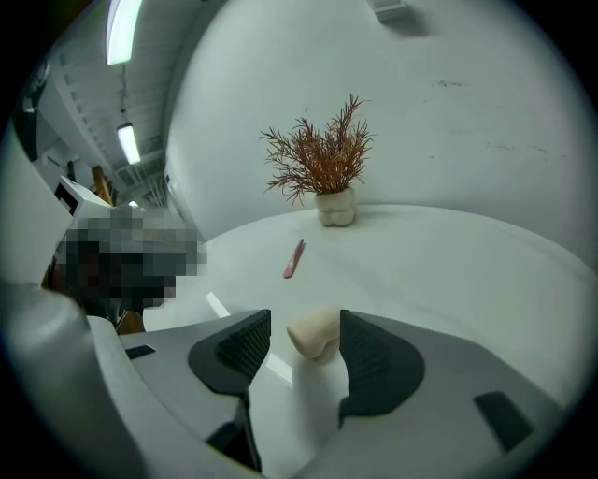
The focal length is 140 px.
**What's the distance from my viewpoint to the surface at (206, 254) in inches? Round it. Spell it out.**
seventeen inches

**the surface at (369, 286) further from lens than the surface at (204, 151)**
no

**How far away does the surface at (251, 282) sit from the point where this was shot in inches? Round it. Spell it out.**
nine inches

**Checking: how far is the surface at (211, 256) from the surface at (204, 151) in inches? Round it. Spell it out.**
forty inches

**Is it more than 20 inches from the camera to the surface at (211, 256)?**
no

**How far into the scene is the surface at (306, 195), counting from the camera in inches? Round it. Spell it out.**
twenty-two inches

